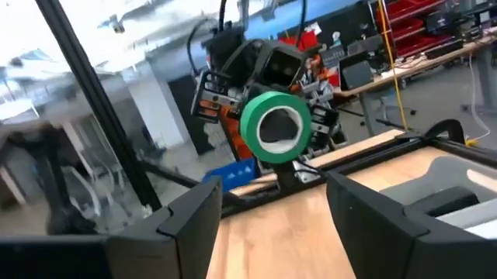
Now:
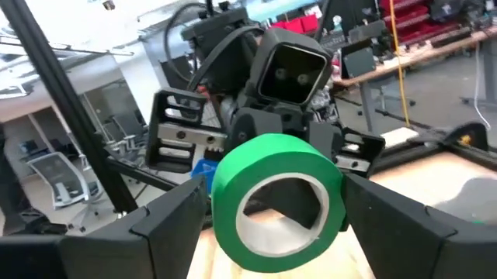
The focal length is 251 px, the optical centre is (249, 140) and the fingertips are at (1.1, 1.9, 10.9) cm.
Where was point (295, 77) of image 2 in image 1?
[283, 69]
